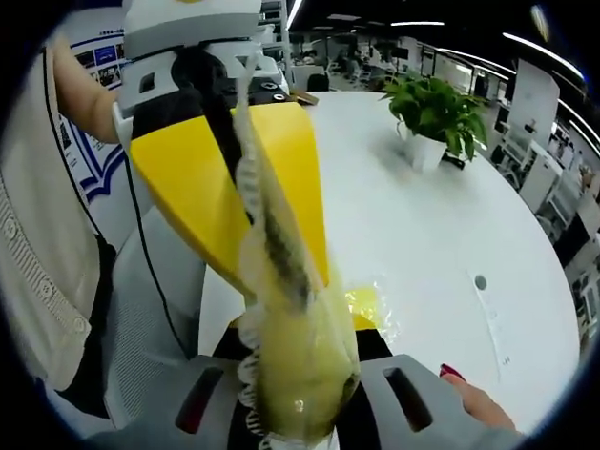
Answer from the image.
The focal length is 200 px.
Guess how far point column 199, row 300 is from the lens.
0.363 metres
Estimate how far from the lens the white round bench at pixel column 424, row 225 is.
0.427 metres
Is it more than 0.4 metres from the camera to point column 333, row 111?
yes
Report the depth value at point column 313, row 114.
0.970 metres
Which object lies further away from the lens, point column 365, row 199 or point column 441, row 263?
point column 365, row 199
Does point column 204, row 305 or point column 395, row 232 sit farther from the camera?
point column 395, row 232
